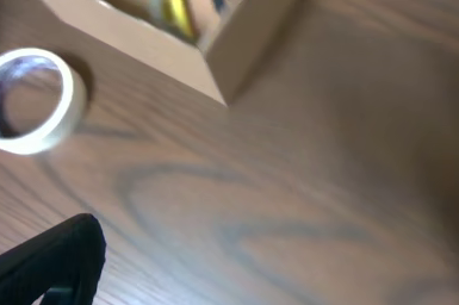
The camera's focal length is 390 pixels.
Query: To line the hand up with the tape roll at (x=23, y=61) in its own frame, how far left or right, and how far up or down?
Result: Left by 0.242 m, down by 0.040 m
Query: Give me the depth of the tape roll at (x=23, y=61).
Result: ~0.351 m
